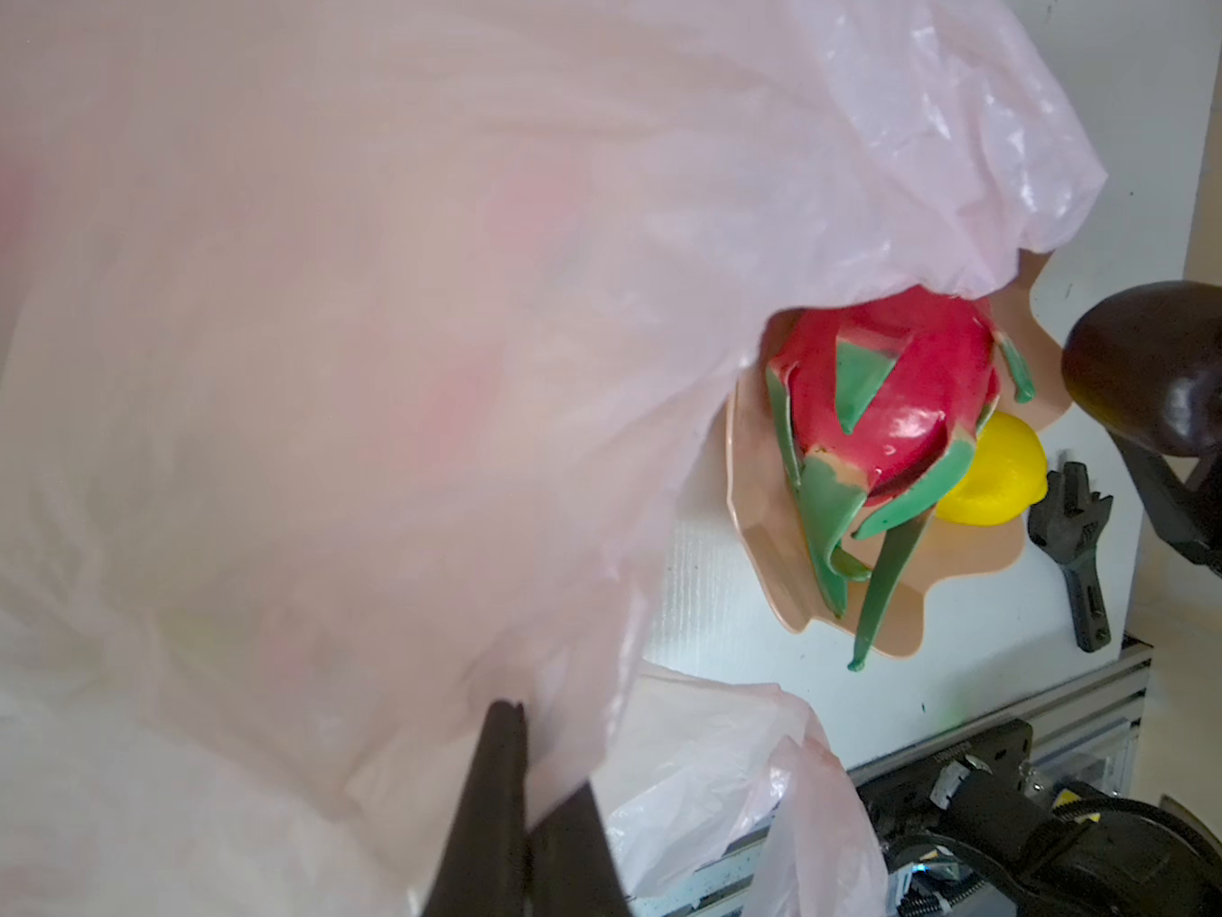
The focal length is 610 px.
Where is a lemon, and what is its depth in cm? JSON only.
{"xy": [1000, 485], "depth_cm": 33.0}
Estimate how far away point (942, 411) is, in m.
0.280
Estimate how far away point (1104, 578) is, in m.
0.546
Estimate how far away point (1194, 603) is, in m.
0.577
